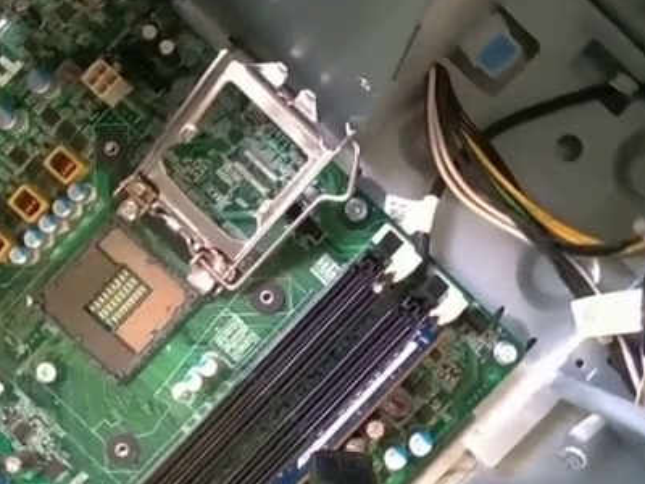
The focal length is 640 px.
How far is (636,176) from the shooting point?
9.42 inches

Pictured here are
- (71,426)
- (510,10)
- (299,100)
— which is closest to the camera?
(299,100)

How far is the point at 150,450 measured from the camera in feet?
0.719

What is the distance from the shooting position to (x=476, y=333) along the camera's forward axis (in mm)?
222

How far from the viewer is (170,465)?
21.2 centimetres

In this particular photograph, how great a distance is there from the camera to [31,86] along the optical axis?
0.214m

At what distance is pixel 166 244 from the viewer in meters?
0.222

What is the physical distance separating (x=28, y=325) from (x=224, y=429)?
7.9 cm

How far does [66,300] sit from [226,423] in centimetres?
7.0

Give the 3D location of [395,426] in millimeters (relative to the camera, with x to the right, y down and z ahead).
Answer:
(25, 64, 216)

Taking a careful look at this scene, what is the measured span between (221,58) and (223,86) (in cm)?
2.5

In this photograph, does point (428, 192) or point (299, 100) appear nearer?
point (299, 100)

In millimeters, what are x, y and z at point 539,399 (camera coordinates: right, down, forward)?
(78, 57, 229)

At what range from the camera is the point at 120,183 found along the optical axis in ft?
0.721

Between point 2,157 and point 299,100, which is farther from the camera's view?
point 2,157

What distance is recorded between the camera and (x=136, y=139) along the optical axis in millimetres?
223

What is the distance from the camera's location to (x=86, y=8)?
22.5 cm

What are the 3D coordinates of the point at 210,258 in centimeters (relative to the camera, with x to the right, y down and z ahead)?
(-3.9, 0.6, 22.0)

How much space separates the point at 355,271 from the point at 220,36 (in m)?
0.096

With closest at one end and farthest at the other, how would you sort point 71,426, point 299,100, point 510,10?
point 299,100 < point 71,426 < point 510,10

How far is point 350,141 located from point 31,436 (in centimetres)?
15.1

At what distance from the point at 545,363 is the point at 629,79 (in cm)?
10.5

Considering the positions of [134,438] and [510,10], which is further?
[510,10]
